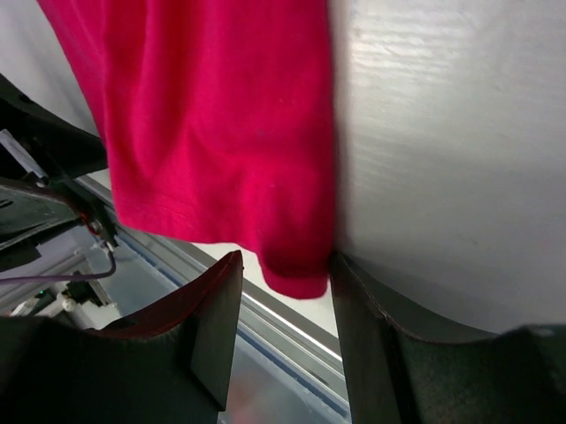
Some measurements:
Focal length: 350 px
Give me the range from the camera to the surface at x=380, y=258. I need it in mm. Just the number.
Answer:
126
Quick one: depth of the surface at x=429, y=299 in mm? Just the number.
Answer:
121
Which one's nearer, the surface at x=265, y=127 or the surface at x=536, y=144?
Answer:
surface at x=536, y=144
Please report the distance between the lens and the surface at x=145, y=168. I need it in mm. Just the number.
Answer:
162
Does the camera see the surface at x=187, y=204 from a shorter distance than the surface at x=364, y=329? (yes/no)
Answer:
no
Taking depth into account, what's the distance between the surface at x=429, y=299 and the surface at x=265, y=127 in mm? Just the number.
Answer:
82
